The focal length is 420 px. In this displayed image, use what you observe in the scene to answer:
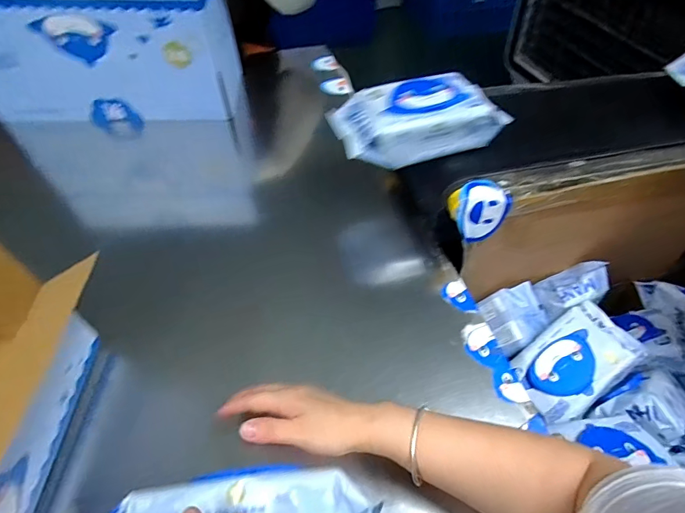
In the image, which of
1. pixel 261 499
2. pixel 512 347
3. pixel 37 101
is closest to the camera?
pixel 261 499

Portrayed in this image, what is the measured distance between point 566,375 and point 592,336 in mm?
73

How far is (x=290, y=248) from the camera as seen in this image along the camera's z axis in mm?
823

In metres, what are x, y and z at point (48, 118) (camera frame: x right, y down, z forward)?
(-0.549, -0.259, 0.836)

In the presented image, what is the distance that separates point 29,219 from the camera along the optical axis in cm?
115.2

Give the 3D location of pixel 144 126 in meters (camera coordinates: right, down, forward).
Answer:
(-0.385, -0.256, 0.857)

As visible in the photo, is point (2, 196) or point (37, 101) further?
point (2, 196)

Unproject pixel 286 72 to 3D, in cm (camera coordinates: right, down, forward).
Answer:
(-15.2, -51.2, 118.5)

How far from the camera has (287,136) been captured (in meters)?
1.154

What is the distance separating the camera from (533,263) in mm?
746

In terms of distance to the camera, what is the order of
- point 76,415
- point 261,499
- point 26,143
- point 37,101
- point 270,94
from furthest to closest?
point 270,94, point 26,143, point 37,101, point 76,415, point 261,499

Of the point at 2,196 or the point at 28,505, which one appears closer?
the point at 28,505

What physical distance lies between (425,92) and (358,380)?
21.42 inches

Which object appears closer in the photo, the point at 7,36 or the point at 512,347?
the point at 512,347

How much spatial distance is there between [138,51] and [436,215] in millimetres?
571

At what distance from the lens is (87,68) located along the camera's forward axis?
755mm

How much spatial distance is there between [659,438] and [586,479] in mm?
323

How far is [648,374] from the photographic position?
0.626 m

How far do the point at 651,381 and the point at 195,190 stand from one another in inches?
38.19

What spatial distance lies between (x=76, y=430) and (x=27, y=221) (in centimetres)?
90.0

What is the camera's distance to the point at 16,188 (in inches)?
43.67

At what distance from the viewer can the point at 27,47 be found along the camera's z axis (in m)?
0.729

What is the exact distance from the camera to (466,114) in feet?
1.796
